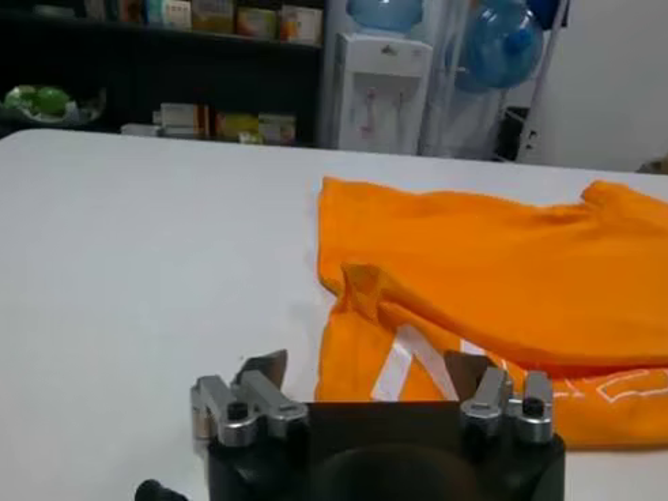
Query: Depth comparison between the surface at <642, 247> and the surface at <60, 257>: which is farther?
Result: The surface at <642, 247>
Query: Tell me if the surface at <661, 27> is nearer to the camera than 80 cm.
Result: No
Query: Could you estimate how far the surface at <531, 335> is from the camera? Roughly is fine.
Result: 29 cm
